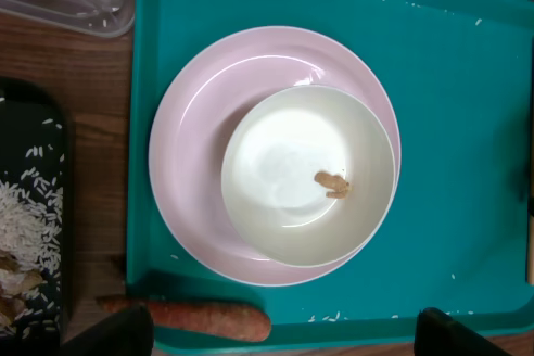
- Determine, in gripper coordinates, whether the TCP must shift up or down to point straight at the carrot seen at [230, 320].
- down
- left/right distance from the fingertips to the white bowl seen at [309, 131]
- 1.9 centimetres to the right
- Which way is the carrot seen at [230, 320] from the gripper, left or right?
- left
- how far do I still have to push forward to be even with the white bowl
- 19.2 centimetres
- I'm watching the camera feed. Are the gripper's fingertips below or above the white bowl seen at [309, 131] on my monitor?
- below
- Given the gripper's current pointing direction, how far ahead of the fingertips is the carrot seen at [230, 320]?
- 12.0 centimetres
